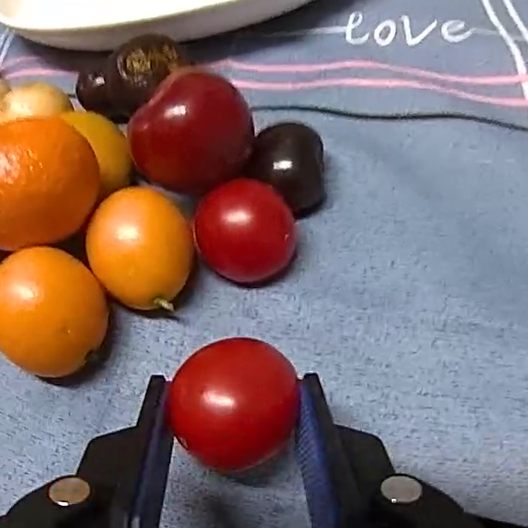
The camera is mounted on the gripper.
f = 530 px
**Question:** Want the small orange @ (46, 315) closer to the image centre? Push it from which side, left or right?
**Answer:** left

**Question:** Suppose the small orange @ (46, 315) leans over sideways onto the red tomato @ (237, 393). Which side of the small orange @ (46, 315) should be propped, right or left, camera's view?
**Answer:** right

**Question:** If a depth cutoff kept only the closer of the red fruit @ (194, 133) and the red tomato @ (237, 393), would the red fruit @ (194, 133) be cut out?
**Answer:** yes

**Question:** Turn the image a quarter turn anticlockwise: which of the small orange @ (46, 315) or the red fruit @ (194, 133) is then nearer the right-hand edge?
**Answer:** the small orange

